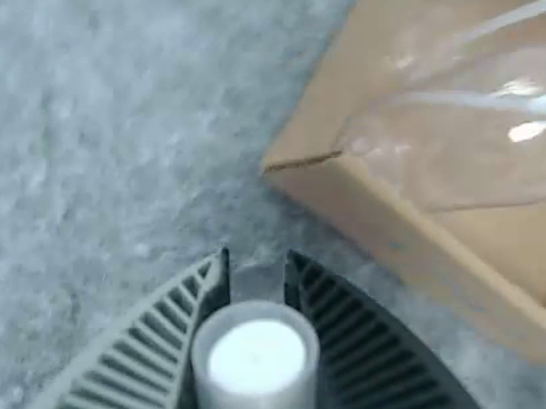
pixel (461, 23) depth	249 millimetres
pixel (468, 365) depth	241 millimetres
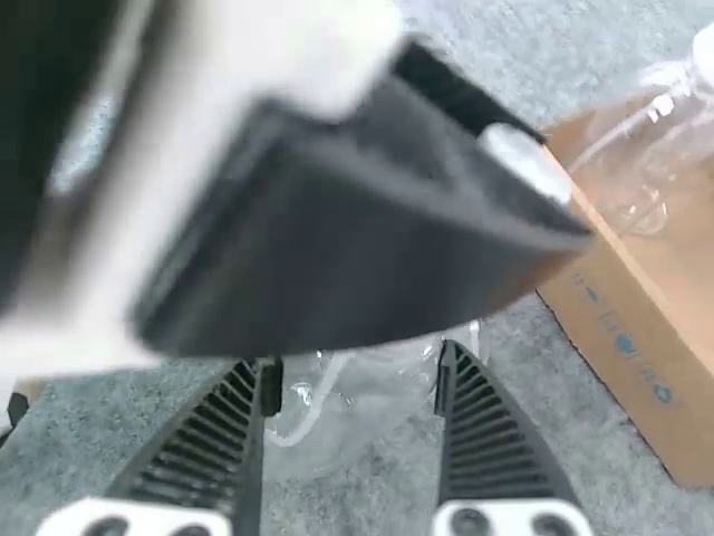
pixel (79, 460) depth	172 millimetres
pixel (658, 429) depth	203 millimetres
